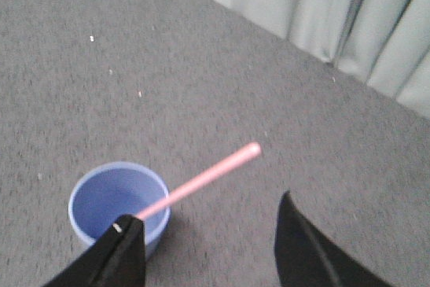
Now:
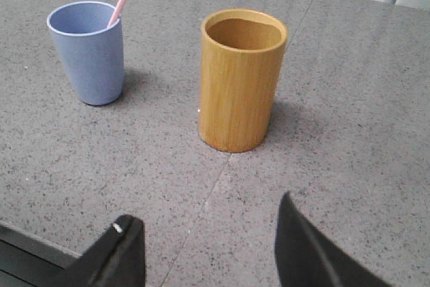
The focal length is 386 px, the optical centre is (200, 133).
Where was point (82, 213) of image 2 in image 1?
out of view
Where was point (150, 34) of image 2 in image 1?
[202, 151]
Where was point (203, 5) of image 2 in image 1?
[274, 109]
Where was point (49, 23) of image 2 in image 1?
[71, 210]
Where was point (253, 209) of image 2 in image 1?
out of view
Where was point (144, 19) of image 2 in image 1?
[200, 118]
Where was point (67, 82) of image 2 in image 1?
hidden
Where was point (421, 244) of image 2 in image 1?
out of view
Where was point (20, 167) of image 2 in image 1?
out of view
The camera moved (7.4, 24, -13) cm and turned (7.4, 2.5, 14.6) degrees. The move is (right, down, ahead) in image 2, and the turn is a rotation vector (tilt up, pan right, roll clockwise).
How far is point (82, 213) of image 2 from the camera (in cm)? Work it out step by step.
Match in image 1: out of view, so can't triangulate
Depth ~ 36.8 cm
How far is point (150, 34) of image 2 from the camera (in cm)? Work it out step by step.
Match in image 1: (202, 151)
Lens distortion: small
Corrected for the turn = (202, 151) rotated by (-7.4, -2.5, -14.6) degrees = (196, 202)
Disparity in y = 202 - 34 = 168 px
Pixels from centre = 202 - 133 = 69 px
Depth = (focal length * move down - pixels from centre * move ahead) / disparity = (386 * 24 - 69 * (-13)) / 168 = (9264 - (-897)) / 168 = 10161 / 168 = 60.5 cm
